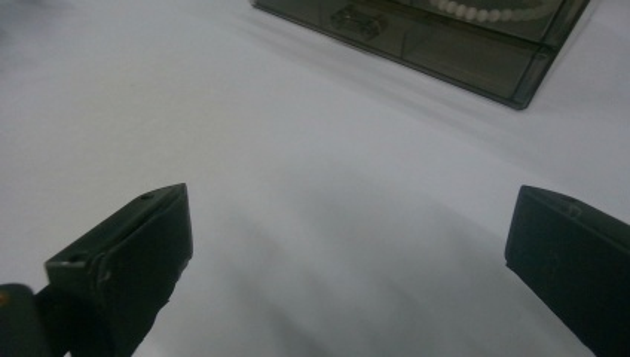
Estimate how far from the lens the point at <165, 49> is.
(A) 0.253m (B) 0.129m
A
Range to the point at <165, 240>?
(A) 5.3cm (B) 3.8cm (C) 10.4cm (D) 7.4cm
D
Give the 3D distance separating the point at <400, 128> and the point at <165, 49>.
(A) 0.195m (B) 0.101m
A
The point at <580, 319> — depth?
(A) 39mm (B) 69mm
B
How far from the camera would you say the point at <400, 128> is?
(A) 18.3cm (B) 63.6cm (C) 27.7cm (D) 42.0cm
A
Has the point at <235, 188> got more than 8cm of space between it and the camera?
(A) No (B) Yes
B
